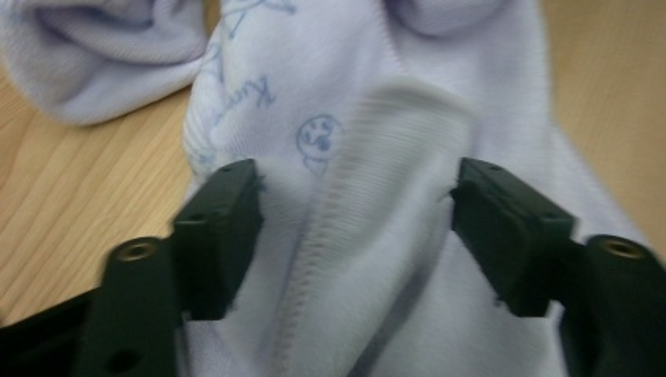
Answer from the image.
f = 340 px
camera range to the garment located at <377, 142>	11.7 centimeters.
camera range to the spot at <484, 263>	8.2 centimeters.
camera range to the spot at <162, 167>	14.2 centimeters.
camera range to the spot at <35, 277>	12.6 centimeters.
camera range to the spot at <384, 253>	10.5 centimeters.
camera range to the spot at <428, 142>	12.3 centimeters.
